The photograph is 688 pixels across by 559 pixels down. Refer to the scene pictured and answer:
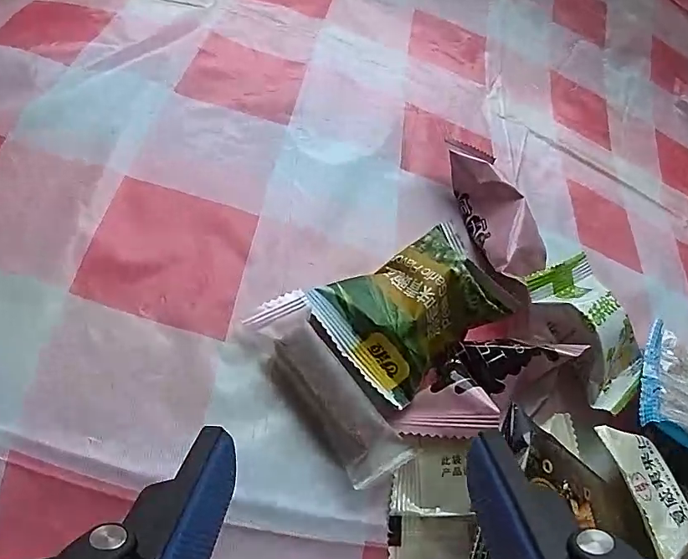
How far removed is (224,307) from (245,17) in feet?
0.623

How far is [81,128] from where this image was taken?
19.2 centimetres

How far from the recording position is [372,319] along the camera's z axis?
18.0cm

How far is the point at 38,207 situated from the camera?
0.550 feet

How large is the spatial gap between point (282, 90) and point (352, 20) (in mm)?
100

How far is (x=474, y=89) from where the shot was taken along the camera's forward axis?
0.311 meters

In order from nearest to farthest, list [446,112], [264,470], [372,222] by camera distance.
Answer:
[264,470], [372,222], [446,112]

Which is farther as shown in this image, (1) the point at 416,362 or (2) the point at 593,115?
(2) the point at 593,115

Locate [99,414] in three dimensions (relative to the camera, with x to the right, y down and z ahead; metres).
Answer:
(-0.076, 0.041, 0.142)

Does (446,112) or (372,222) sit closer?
(372,222)

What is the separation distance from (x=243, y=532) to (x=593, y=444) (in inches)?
5.22

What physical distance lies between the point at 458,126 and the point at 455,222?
0.076 m

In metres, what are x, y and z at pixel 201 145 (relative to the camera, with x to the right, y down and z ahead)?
(-0.061, -0.058, 0.210)

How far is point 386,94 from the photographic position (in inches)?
10.79

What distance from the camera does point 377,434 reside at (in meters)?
0.161

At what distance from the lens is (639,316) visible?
10.29 inches

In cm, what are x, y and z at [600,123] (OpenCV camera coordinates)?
(19.7, -12.2, 34.9)

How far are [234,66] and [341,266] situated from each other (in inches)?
4.91

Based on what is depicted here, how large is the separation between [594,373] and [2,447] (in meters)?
0.215

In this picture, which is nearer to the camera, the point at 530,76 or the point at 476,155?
the point at 476,155

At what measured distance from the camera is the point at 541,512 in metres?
0.081

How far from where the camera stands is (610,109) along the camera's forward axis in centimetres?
36.0

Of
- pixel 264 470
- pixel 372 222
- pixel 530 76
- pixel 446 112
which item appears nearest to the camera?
pixel 264 470
